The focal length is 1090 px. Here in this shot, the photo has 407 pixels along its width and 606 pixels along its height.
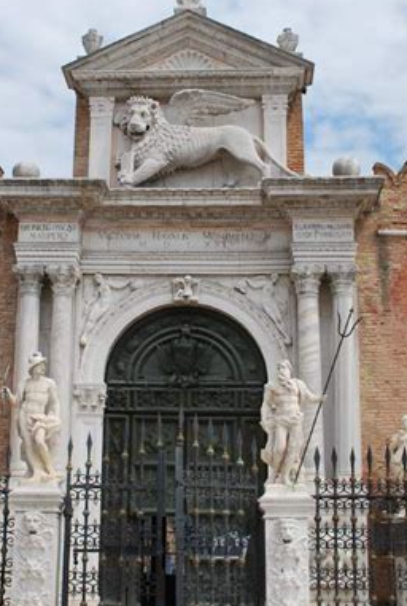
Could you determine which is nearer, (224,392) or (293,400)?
(293,400)

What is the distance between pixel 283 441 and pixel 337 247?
5482 mm

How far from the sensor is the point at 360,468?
1650cm

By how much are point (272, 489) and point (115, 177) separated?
7498mm

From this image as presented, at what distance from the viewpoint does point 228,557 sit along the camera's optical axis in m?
12.4

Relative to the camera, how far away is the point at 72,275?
680 inches

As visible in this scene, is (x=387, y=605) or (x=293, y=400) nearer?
(x=293, y=400)

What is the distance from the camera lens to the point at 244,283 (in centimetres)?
1766

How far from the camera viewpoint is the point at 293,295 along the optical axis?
57.5 ft

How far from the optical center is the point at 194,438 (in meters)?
17.0

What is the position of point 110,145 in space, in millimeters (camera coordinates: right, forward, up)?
(-1572, 18371, 2662)

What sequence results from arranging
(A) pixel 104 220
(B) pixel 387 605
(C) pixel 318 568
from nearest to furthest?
(C) pixel 318 568 < (B) pixel 387 605 < (A) pixel 104 220

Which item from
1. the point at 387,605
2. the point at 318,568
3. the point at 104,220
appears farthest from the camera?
the point at 104,220

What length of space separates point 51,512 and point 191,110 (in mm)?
8477

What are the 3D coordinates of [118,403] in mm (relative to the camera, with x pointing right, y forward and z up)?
(-1354, 17429, -1590)

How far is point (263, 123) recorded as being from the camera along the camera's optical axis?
18440mm

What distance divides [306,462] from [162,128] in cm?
602

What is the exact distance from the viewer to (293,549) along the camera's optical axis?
12.2 meters

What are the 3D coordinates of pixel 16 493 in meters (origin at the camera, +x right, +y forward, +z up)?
(-2.10, 12.30, -2.14)

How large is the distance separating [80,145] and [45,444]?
7.52m

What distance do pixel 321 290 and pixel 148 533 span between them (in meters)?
4.85

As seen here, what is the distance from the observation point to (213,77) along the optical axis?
1854cm
